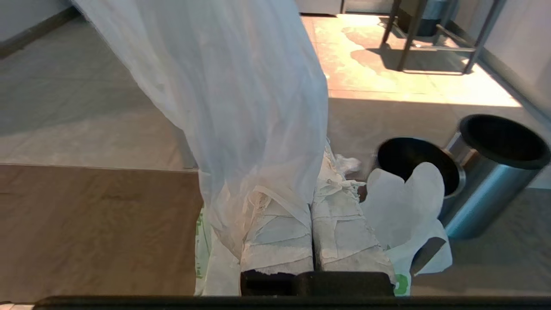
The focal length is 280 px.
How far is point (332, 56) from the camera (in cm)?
172.4
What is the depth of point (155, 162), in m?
1.026
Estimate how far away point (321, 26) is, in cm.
210.4
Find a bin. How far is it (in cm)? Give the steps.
Pixel: (487, 154)
Endpoints: (448, 143), (510, 201)
Apparent size = √((510 − 448)² + (201 − 143)²) = 85 px
Real size ≈ 21.0 cm
Distance = focal length × real size ÷ apparent size = 280 × 21.0 ÷ 85 = 69.2 cm
